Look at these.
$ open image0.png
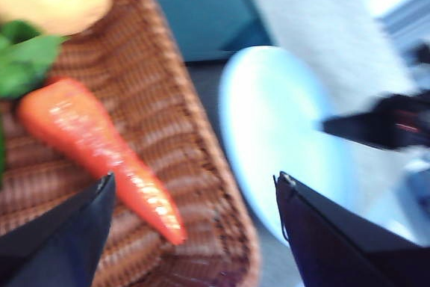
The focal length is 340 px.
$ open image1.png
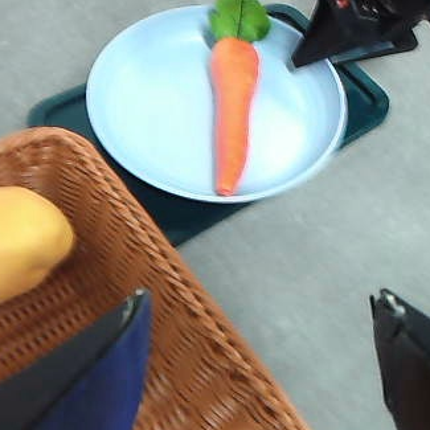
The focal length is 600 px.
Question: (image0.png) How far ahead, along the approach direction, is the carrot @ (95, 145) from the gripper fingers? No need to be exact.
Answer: approximately 0.09m

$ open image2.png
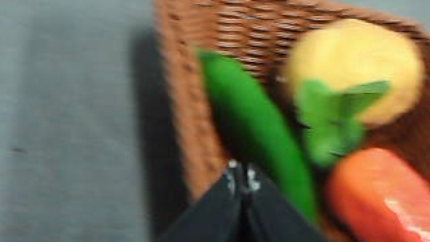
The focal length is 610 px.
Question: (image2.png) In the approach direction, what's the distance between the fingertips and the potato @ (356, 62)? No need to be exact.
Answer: approximately 0.20m

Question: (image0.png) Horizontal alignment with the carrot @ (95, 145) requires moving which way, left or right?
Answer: left

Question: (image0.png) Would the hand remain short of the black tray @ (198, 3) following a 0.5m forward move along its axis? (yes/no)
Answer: no

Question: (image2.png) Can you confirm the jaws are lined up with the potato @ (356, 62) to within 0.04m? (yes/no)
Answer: no

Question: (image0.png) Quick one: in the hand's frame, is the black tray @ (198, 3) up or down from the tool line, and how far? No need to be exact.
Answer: up 0.05m

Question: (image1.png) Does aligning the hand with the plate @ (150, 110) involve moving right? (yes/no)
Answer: no

